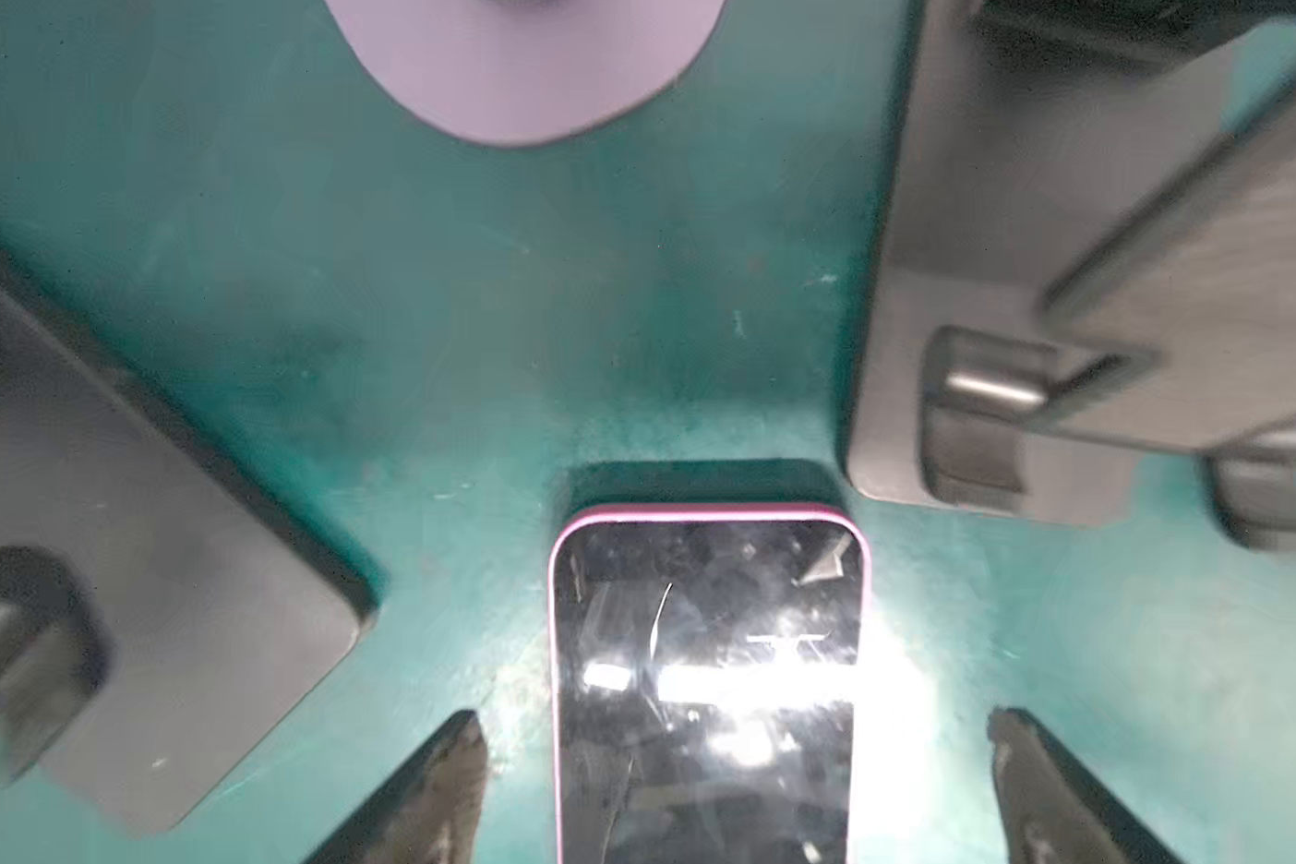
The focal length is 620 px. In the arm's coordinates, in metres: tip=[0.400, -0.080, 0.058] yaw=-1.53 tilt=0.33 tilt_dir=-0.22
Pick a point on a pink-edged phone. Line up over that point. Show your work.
Pink-edged phone: at (703, 614)
Where the gripper would land: (710, 606)
Offset right in the image ~ -0.002 m
Offset up in the image ~ -0.002 m
Image right, in the arm's axes = (cos(yaw), sin(yaw)) = (cos(-1.53), sin(-1.53)) = (0.041, -0.999)
Image up, in the arm's axes = (-sin(yaw), cos(yaw)) = (0.999, 0.041)
Move = offset right * image right + offset up * image up = -0.002 * (0.041, -0.999) + (-0.002) * (0.999, 0.041) = (-0.002, 0.002) m
Target = tip + move = (0.400, -0.080) + (-0.002, 0.002) = (0.398, -0.078) m
Length of the move = sqrt((-0.002)**2 + 0.002**2) = 0.003 m
Lined up before moving (within 0.02 m)? 0.003 < 0.02, so yes
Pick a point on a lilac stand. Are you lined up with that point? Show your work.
Lilac stand: at (533, 38)
Where the gripper would land: (710, 606)
Offset right in the image ~ -0.035 m
Offset up in the image ~ 0.113 m
Image right, in the arm's axes = (cos(yaw), sin(yaw)) = (cos(-1.53), sin(-1.53)) = (0.041, -0.999)
Image up, in the arm's axes = (-sin(yaw), cos(yaw)) = (0.999, 0.041)
Move = offset right * image right + offset up * image up = -0.035 * (0.041, -0.999) + 0.113 * (0.999, 0.041) = (0.111, 0.040) m
Target = tip + move = (0.400, -0.080) + (0.111, 0.040) = (0.511, -0.040) m
Length of the move = sqrt(0.111**2 + 0.040**2) = 0.118 m
Lined up (within 0.02 m)? 0.118 >= 0.02, so no
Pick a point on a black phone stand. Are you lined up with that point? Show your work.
Black phone stand: at (963, 201)
Where the gripper would land: (710, 606)
Offset right in the image ~ 0.053 m
Offset up in the image ~ 0.084 m
Image right, in the arm's axes = (cos(yaw), sin(yaw)) = (cos(-1.53), sin(-1.53)) = (0.041, -0.999)
Image up, in the arm's axes = (-sin(yaw), cos(yaw)) = (0.999, 0.041)
Move = offset right * image right + offset up * image up = 0.053 * (0.041, -0.999) + 0.084 * (0.999, 0.041) = (0.086, -0.050) m
Target = tip + move = (0.400, -0.080) + (0.086, -0.050) = (0.486, -0.130) m
Length of the move = sqrt(0.086**2 + (-0.050)**2) = 0.099 m
Lined up (within 0.02 m)? 0.099 >= 0.02, so no
